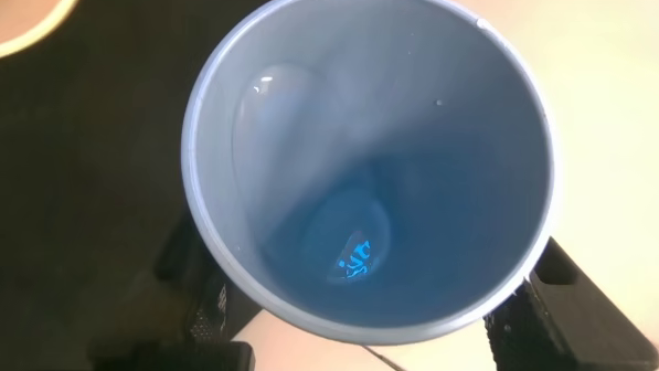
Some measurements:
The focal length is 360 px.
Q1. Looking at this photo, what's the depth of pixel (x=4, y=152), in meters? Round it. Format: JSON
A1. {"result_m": 0.19}

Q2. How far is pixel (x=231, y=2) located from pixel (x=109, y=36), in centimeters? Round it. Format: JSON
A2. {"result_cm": 9}

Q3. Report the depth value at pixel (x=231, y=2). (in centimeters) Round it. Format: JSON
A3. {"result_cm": 26}

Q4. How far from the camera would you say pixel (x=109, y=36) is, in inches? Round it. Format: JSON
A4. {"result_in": 8}

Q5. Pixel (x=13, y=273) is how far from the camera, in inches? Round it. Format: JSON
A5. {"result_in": 8}

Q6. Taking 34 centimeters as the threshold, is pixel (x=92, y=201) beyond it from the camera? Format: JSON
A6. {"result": false}

